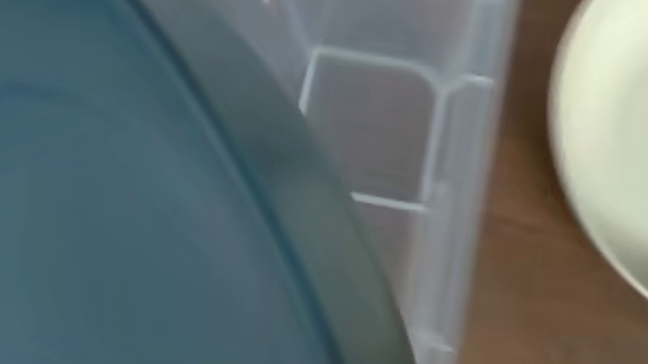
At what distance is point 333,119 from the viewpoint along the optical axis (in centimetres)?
34.6

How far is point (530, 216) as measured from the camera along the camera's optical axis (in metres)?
0.328

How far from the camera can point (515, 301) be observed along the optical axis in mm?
320

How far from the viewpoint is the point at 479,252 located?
12.88 inches

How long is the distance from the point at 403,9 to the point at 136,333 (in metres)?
0.211

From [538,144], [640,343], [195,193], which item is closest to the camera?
[195,193]

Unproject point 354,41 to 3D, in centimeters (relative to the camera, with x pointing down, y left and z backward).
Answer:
(-7.1, -1.7, -34.7)

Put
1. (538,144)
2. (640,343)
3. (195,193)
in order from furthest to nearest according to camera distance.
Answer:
(538,144) > (640,343) > (195,193)

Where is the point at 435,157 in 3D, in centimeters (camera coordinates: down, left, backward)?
(-1.2, -5.5, -33.2)

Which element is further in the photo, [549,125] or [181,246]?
[549,125]

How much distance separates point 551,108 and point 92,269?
0.232 meters

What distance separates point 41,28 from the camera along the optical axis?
0.126 meters

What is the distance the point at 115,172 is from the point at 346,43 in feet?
0.776

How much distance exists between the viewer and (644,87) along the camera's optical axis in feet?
1.099

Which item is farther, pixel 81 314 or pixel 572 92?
pixel 572 92

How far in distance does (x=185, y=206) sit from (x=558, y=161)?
22.1 centimetres

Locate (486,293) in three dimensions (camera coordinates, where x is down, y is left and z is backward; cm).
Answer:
(5.3, -7.8, -32.3)

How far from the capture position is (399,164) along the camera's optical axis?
0.336 m

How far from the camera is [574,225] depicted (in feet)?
1.065

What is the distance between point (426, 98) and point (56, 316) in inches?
9.29

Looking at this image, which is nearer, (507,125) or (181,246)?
(181,246)

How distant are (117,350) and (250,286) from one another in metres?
0.034

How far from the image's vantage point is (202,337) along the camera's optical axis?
0.129 meters
